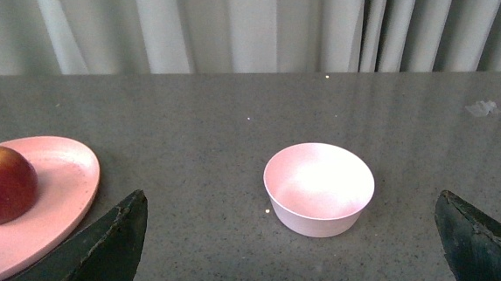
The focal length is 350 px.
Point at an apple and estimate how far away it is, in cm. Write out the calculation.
Position in the image: (10, 181)
Endpoints: (10, 148), (10, 220)
Apparent size = 220 − 148 = 72 px
Actual size ≈ 7.9 cm
Distance = focal length × actual size ÷ apparent size = 350 × 7.9 ÷ 72 = 38.4 cm
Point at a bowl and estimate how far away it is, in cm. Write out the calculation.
Position in the image: (319, 185)
Endpoints: (272, 157), (358, 216)
Apparent size = √((358 − 272)² + (216 − 157)²) = 104 px
Actual size ≈ 12.0 cm
Distance = focal length × actual size ÷ apparent size = 350 × 12.0 ÷ 104 = 40.4 cm
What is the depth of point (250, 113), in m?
0.583
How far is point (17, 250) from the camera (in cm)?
35.2
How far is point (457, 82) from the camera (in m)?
0.677
